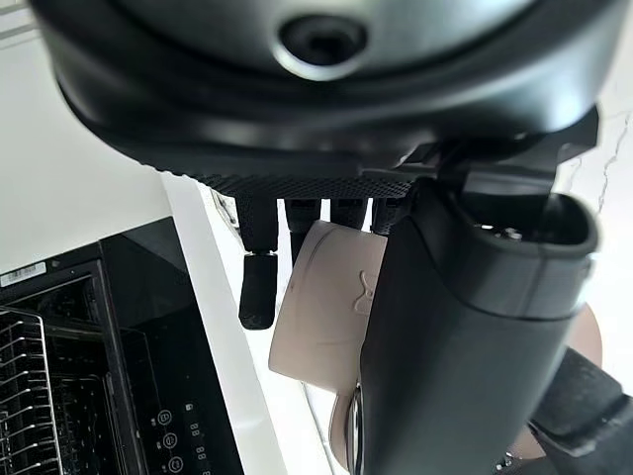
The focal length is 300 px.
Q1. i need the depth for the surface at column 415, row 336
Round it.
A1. 7 cm

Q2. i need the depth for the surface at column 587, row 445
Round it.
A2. 9 cm

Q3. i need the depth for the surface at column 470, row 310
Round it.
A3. 6 cm

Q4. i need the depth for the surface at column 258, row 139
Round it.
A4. 5 cm

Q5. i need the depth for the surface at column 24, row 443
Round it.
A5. 35 cm

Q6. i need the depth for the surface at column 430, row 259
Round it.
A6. 6 cm

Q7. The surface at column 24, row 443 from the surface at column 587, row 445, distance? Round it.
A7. 54 cm

